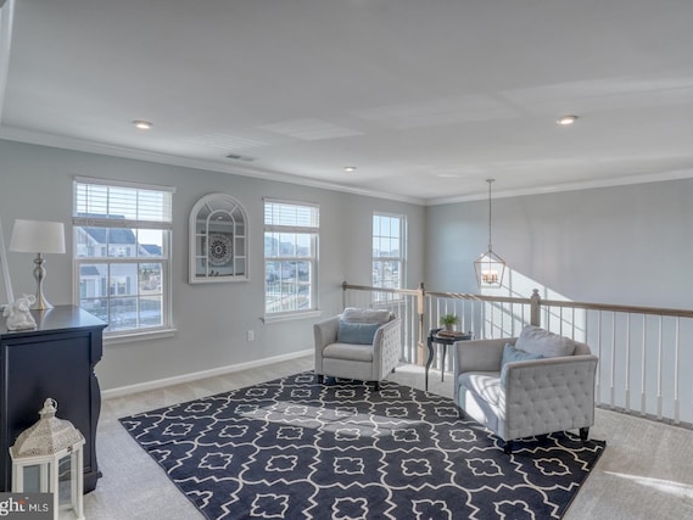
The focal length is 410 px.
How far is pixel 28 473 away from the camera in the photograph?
2133mm

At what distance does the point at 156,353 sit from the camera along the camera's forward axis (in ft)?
14.8

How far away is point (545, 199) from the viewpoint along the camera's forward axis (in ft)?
20.5

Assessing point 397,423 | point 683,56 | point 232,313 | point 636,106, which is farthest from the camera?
point 232,313

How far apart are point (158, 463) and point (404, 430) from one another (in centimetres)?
185

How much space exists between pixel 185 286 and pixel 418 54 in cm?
364

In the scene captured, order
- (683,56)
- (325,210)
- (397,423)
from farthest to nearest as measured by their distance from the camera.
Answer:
1. (325,210)
2. (397,423)
3. (683,56)

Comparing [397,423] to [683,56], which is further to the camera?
[397,423]

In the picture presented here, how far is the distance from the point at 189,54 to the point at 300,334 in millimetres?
4199

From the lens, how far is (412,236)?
7.64 metres

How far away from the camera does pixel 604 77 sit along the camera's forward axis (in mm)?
2387

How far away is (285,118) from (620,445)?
363cm

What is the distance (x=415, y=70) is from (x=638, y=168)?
4.07 metres

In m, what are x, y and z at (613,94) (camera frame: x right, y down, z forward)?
(1.75, -1.09, 2.63)

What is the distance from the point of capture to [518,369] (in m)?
2.86

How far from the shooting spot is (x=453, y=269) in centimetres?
746

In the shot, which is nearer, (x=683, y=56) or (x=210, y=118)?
(x=683, y=56)

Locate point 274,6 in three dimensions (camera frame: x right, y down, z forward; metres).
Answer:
(-0.31, -1.10, 1.79)

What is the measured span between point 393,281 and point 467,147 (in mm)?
3670

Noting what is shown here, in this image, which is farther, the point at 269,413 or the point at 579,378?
the point at 269,413

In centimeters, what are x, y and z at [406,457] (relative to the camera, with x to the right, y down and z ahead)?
(43, 141, 292)

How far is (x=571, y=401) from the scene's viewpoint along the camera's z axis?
3018mm

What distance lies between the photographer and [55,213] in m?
3.88
